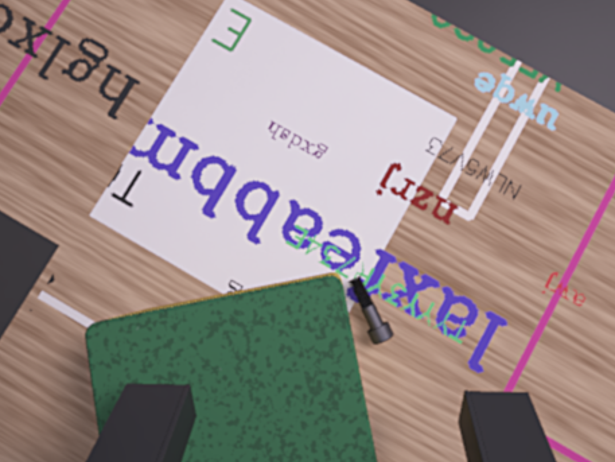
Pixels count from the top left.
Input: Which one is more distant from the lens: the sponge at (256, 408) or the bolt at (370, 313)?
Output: The bolt.
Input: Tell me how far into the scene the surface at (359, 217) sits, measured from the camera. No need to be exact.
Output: 6 inches.
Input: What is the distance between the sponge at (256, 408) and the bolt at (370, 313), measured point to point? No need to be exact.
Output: 2 inches.
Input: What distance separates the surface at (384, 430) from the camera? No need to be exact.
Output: 6 inches.
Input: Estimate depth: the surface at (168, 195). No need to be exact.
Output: 6 inches.
